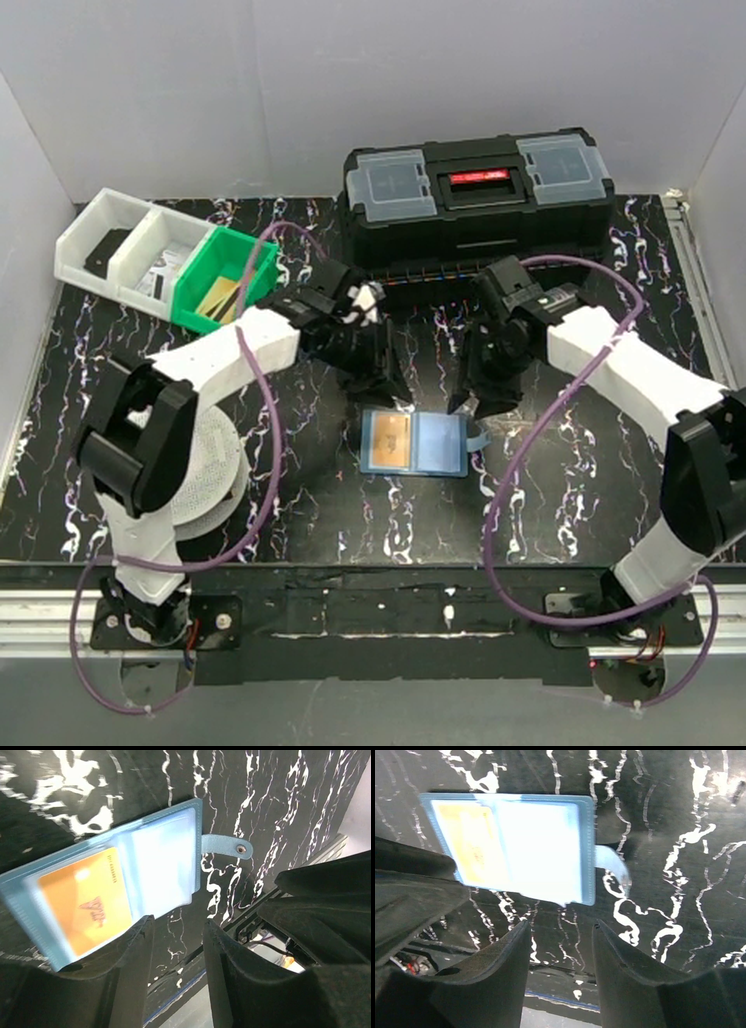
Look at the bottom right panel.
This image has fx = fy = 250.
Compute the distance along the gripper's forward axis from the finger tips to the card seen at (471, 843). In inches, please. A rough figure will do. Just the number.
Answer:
4
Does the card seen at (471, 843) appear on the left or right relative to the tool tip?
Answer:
left
